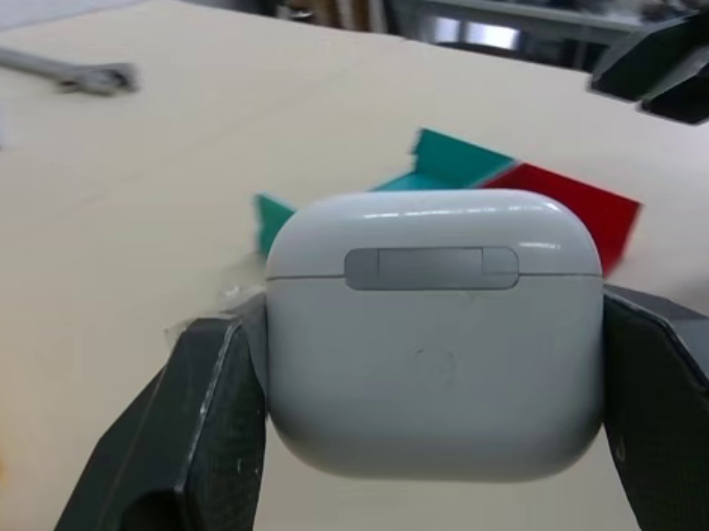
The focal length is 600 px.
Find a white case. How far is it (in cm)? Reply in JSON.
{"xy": [432, 333], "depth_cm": 8.7}
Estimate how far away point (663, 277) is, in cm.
32.8
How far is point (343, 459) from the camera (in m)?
0.09
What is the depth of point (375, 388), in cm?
8.7
